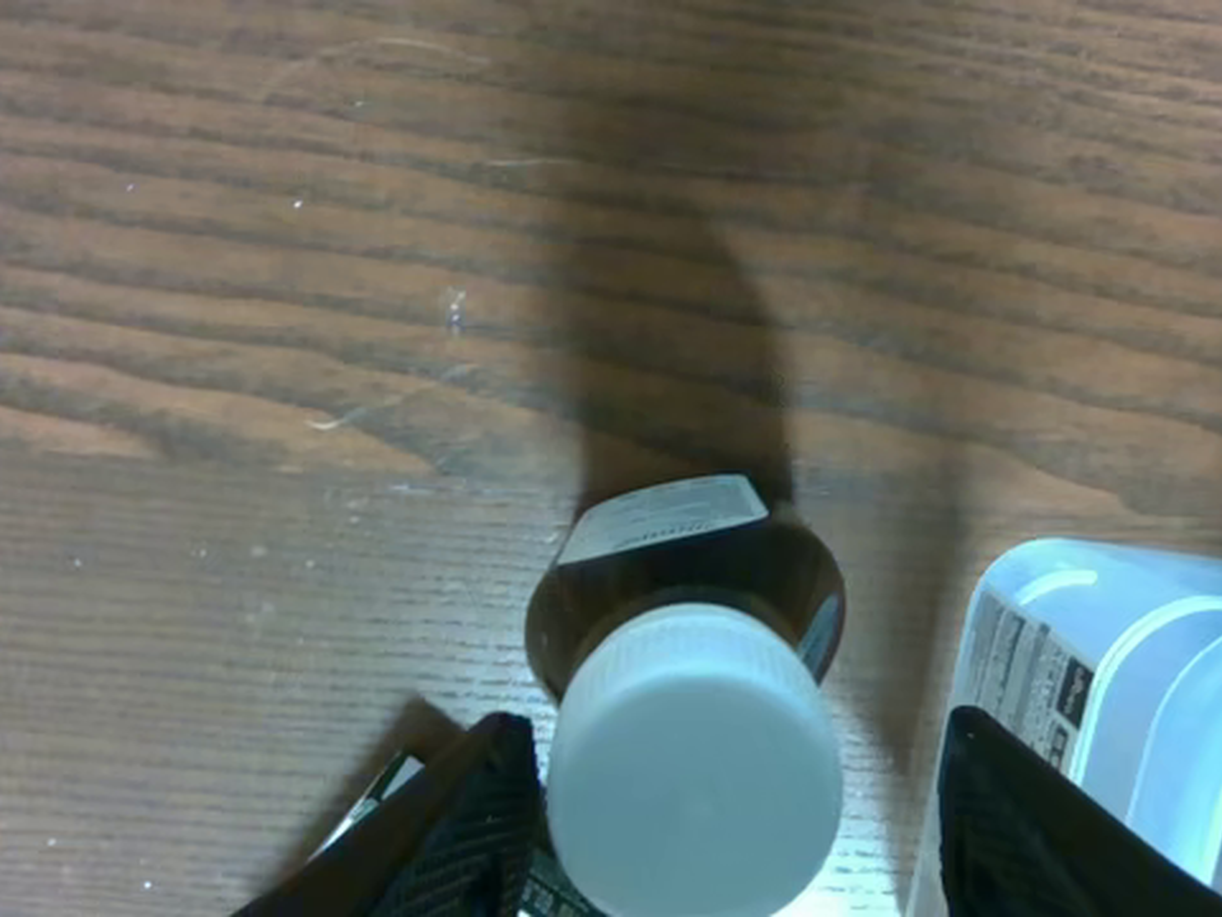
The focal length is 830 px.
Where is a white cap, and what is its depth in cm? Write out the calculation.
Pixel: (696, 750)
Endpoints: (551, 760), (838, 760)
Span in pixels = 838 - 551 = 287 px
Actual span: about 2.7 cm
Distance from the camera = focal length * actual span / span in pixels = 830 * 2.7 / 287 = 7.8 cm
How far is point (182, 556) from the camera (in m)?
0.184
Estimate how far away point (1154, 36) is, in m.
0.183
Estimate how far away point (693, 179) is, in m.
0.181
